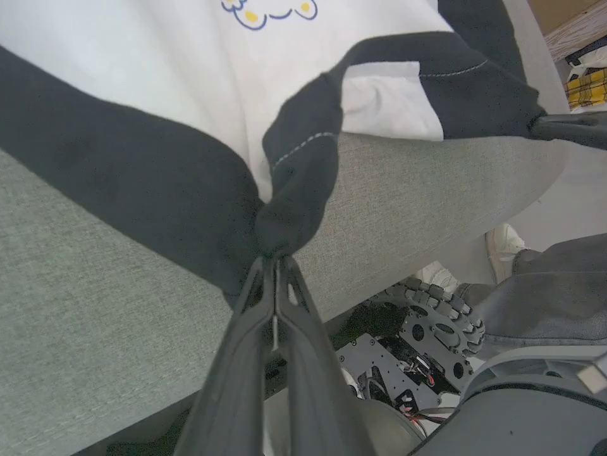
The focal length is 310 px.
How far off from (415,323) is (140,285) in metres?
0.418

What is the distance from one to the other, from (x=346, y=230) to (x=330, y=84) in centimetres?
9.1

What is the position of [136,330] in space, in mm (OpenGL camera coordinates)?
(-73, -45, -132)

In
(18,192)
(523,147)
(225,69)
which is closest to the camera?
(18,192)

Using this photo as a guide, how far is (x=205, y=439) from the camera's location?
50 mm

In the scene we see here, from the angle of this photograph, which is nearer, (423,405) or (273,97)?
(273,97)

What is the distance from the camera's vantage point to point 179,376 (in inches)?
5.81

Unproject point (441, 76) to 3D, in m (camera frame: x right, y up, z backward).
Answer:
(0.086, 0.095, -0.194)

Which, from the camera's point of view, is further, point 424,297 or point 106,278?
point 424,297

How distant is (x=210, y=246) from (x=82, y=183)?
54 mm

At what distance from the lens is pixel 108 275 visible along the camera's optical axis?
12.4 centimetres

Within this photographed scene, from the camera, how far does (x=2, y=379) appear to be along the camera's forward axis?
10.6 centimetres

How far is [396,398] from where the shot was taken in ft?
1.467

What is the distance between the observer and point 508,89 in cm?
19.7

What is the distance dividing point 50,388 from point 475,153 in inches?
13.00

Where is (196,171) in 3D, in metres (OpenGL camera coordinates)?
(-0.044, 0.023, -0.125)

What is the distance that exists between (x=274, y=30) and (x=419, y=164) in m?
0.142

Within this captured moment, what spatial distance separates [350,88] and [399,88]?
0.117 feet

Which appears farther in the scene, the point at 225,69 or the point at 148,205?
the point at 225,69

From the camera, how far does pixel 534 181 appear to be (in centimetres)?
35.8

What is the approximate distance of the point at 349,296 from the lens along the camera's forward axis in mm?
221

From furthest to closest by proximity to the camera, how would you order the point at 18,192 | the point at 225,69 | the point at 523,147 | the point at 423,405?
1. the point at 423,405
2. the point at 523,147
3. the point at 225,69
4. the point at 18,192

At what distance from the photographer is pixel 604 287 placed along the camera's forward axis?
1.476 feet
